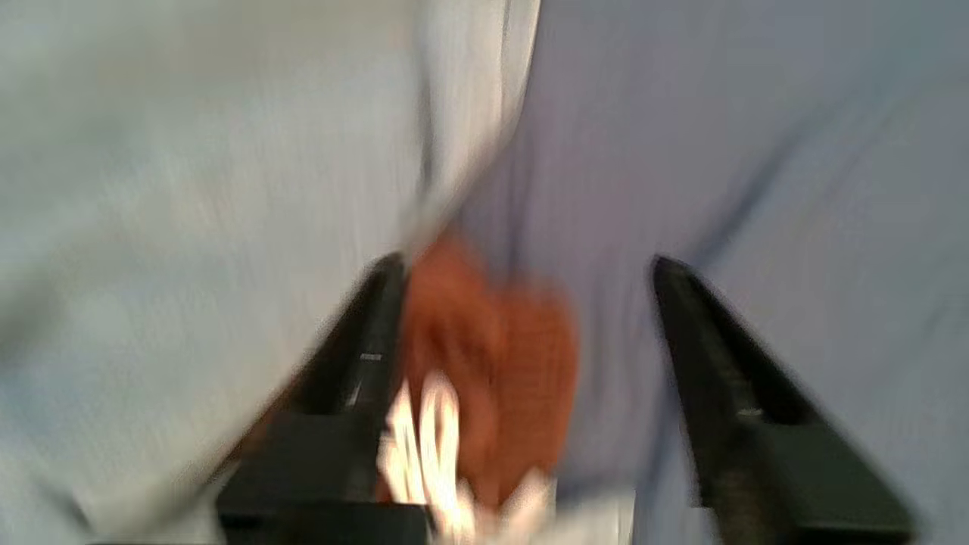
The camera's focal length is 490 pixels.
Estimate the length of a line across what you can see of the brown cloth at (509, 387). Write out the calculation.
Actual size ~ 10.7 cm
Endpoints: (424, 254), (557, 461)
Apparent size = sqrt((557 - 424)**2 + (461 - 254)**2) = 246 px
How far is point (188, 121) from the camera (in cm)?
18.0
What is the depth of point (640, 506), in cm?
23.9
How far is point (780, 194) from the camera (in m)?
0.25
